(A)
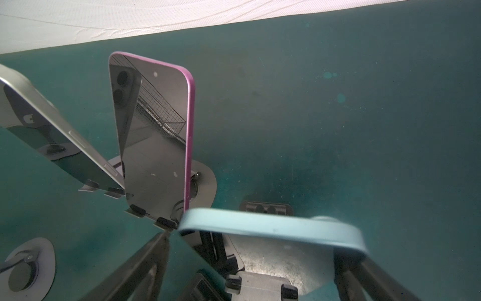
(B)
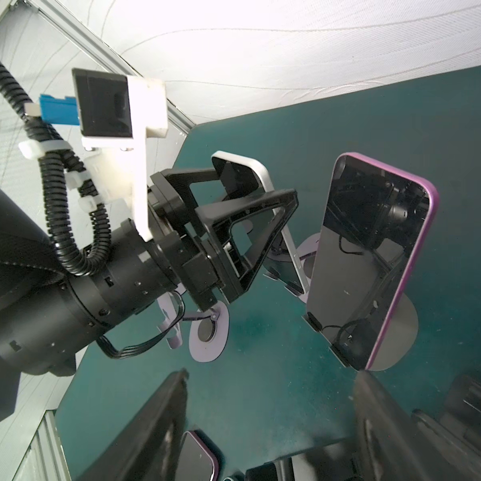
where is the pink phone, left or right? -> right
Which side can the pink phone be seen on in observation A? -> left
